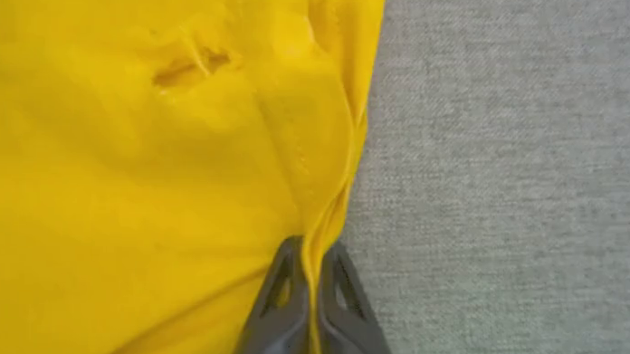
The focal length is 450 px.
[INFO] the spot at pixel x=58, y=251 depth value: 4 inches
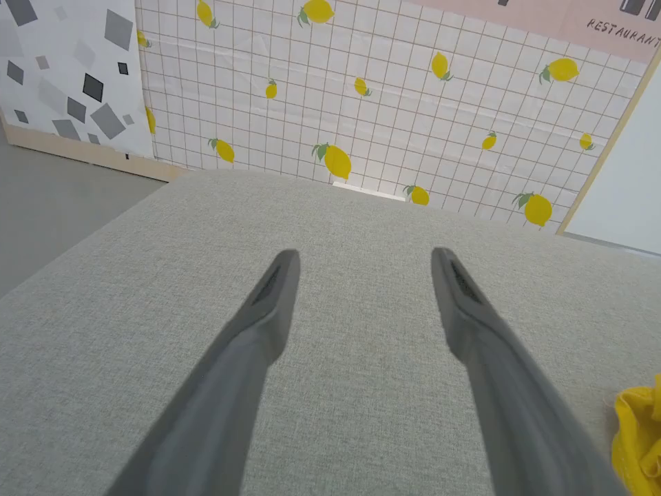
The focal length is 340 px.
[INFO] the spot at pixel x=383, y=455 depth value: 7 inches
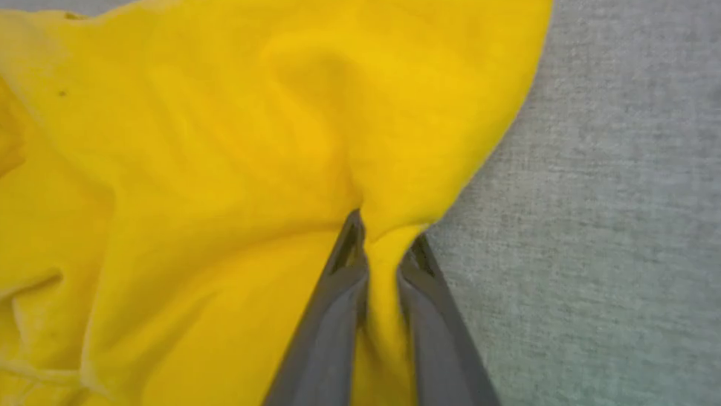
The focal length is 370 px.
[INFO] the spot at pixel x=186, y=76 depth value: 4 inches
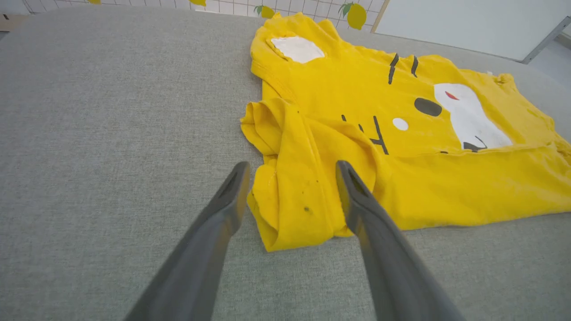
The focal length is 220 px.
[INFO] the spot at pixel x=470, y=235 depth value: 7 inches
